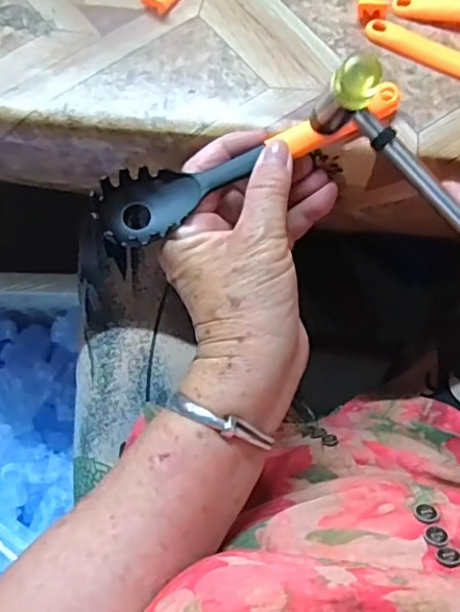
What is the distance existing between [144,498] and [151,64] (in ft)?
0.77

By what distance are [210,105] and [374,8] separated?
0.11m

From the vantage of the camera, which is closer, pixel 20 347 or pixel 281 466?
pixel 281 466

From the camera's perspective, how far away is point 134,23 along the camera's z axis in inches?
13.79

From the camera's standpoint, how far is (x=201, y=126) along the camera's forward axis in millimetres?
332

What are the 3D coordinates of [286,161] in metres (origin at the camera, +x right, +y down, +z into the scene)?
(0.029, -0.074, 0.309)

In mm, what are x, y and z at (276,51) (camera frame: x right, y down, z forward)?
(27, -143, 342)

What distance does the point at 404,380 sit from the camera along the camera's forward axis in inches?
19.53

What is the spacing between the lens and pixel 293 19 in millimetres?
347

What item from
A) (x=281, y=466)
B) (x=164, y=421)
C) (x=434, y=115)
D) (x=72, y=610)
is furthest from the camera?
(x=281, y=466)

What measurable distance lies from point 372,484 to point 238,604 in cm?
11.1

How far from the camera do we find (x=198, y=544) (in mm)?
276

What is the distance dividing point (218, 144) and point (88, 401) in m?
0.24

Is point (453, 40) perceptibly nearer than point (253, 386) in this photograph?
No

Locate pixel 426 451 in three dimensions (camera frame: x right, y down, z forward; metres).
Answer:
(0.131, 0.097, 0.396)

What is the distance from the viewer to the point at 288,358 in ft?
0.94

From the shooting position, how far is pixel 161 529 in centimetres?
26.2

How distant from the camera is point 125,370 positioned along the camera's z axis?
1.481 ft

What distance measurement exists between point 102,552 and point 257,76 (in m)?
0.26

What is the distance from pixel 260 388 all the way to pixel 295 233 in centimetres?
10.4

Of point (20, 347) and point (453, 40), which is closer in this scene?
point (453, 40)

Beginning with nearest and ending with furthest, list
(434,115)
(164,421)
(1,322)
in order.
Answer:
(164,421)
(434,115)
(1,322)

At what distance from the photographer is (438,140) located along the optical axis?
32.2cm
